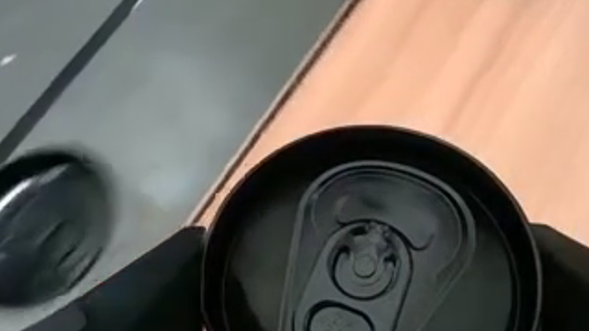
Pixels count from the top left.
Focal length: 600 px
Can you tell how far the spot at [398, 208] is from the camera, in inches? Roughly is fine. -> 4 inches, roughly.
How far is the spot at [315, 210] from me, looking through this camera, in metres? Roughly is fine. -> Approximately 0.10 metres.
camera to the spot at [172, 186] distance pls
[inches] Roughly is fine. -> 62 inches or so.
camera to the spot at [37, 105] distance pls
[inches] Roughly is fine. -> 72 inches or so.
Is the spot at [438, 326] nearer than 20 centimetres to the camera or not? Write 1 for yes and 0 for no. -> 1
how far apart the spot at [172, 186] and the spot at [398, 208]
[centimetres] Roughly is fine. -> Around 152 centimetres, point to point.
